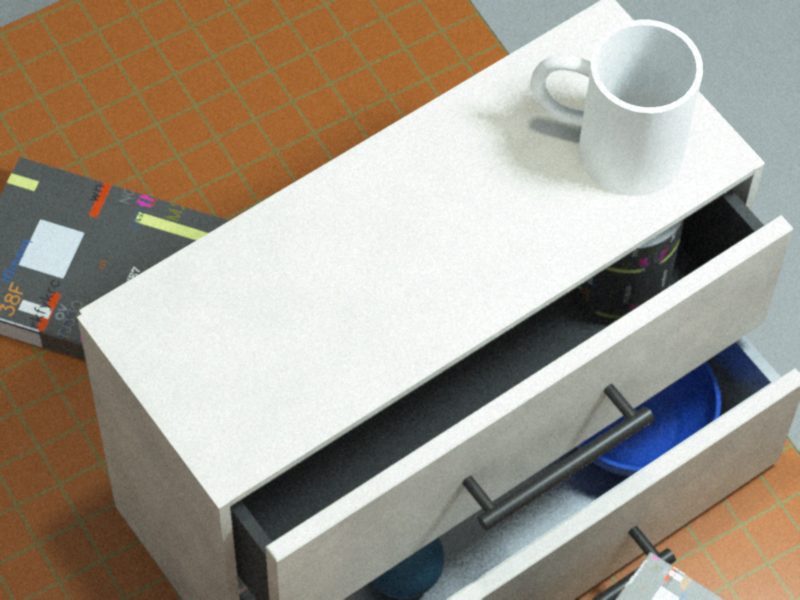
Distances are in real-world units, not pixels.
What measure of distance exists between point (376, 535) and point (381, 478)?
0.196ft

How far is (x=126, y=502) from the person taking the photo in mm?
1758

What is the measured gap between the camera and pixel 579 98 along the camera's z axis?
164.2 centimetres

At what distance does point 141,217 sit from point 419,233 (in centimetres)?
36.8

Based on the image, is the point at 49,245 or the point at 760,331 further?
the point at 760,331

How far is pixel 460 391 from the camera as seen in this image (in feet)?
5.54

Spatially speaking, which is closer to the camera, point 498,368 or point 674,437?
point 498,368

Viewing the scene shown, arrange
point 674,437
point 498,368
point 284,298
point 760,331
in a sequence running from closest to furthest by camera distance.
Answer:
point 284,298, point 498,368, point 674,437, point 760,331

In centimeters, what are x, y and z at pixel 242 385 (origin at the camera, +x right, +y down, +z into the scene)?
(-9.6, 5.2, 153.6)

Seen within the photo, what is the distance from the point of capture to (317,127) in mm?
1965

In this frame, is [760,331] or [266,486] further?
[760,331]

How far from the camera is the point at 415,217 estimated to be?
5.235ft

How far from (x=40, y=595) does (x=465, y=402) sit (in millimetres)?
340

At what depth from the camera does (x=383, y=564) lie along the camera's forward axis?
5.288 feet

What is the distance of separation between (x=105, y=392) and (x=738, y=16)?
1.51 meters

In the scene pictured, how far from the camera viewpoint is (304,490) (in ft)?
5.42

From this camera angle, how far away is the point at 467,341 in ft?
5.09

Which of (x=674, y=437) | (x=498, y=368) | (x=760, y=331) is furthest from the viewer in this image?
(x=760, y=331)

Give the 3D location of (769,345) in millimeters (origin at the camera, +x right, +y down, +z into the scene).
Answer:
(403, 50, 2733)

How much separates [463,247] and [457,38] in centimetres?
45.8

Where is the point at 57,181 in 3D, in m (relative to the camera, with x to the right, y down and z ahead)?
(-0.260, -0.090, 1.907)

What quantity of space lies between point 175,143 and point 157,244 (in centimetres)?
10.9

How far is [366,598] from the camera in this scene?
176.3cm
